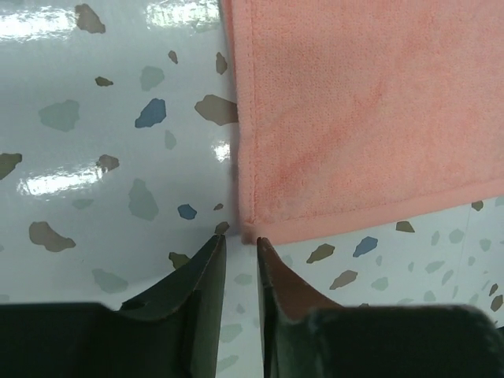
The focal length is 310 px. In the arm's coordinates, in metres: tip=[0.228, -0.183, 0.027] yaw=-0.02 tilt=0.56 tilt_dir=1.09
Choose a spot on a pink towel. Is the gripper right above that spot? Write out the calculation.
Pink towel: pixel (372, 98)
Going straight down, the gripper lands at: (232, 227)
Offset right in the picture: about 0.071 m
Offset up in the picture: about 0.066 m
Picture right, in the arm's axes = (cos(yaw), sin(yaw)) = (cos(-0.02), sin(-0.02)) = (1.000, -0.020)
Picture up, in the arm's axes = (-sin(yaw), cos(yaw)) = (0.020, 1.000)
Move = offset right * picture right + offset up * picture up = 0.071 * (1.000, -0.020) + 0.066 * (0.020, 1.000) = (0.072, 0.065) m
New position = tip + move = (0.228, -0.183) + (0.072, 0.065) = (0.300, -0.118) m
Distance to move = sqrt(0.072^2 + 0.065^2) = 0.097 m
Lined up (within 0.02 m)? 0.097 >= 0.02, so no
